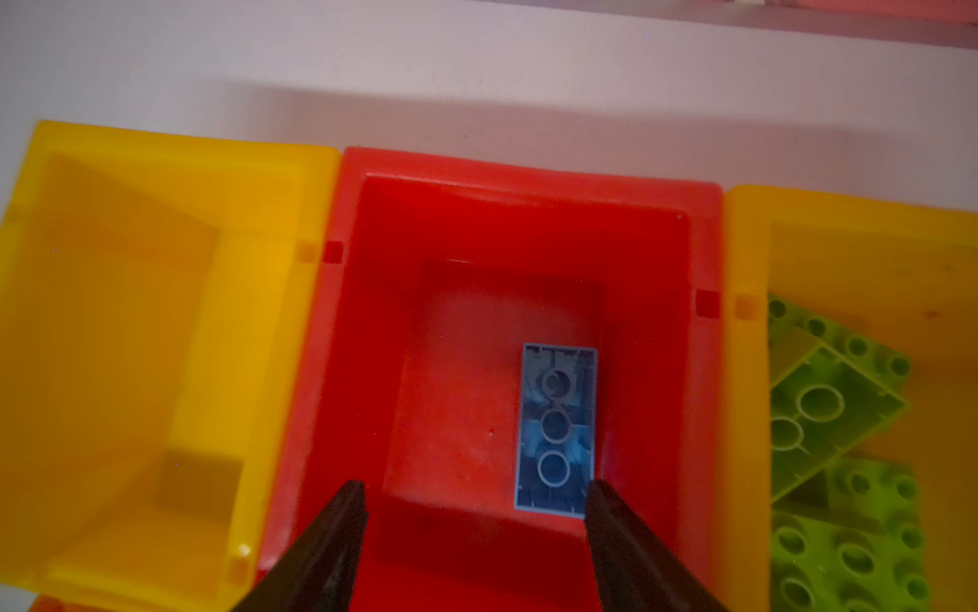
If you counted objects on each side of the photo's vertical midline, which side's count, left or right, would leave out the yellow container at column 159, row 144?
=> right
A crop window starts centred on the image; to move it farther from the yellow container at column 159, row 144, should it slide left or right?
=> right
